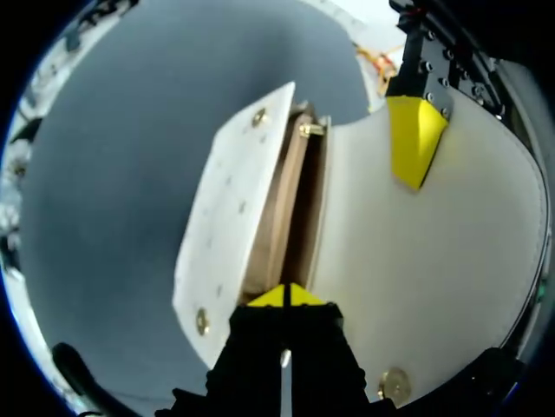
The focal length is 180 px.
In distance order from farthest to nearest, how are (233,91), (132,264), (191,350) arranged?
1. (233,91)
2. (191,350)
3. (132,264)

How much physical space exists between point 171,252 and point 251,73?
0.283 metres

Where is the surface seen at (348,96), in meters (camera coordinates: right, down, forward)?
(0.148, -0.287, 0.359)

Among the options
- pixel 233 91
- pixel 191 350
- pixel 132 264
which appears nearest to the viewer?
pixel 132 264

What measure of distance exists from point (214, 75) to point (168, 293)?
0.294 metres

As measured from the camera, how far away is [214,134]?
0.200 metres

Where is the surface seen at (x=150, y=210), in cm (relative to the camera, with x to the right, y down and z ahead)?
(-14.5, -0.6, 15.9)

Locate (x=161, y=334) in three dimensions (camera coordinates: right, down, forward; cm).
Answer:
(-14.8, 13.9, 14.9)

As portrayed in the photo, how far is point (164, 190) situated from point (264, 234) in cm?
13.8

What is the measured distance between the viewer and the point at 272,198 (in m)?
0.115

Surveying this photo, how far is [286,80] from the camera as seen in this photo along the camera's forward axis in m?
0.263

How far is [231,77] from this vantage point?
210 mm

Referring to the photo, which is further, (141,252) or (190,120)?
(190,120)

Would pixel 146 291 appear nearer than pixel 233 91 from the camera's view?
Yes

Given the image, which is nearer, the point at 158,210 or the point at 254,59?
the point at 158,210

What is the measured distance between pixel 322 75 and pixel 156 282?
0.473 metres

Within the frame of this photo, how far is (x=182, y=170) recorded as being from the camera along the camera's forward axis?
0.589 feet

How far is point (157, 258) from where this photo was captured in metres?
0.160

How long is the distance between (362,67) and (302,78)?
2.939 metres

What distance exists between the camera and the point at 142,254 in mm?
151

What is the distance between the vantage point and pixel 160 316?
15.3 cm

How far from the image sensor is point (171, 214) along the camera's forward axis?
0.172 metres

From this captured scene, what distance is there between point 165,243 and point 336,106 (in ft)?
1.261
